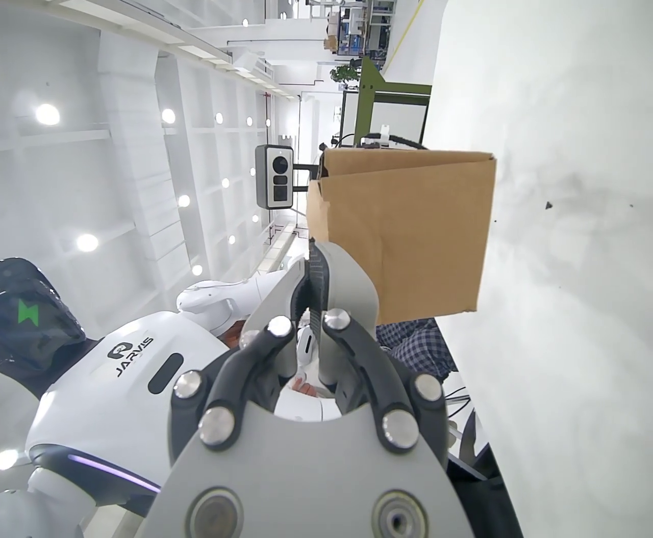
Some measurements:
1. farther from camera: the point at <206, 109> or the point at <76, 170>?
The point at <206, 109>
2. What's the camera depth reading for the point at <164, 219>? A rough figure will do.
4.4 meters
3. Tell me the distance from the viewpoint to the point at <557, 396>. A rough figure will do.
0.2 meters
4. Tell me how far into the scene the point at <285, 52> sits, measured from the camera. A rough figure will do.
4.5 meters
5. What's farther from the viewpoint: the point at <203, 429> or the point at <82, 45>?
The point at <82, 45>
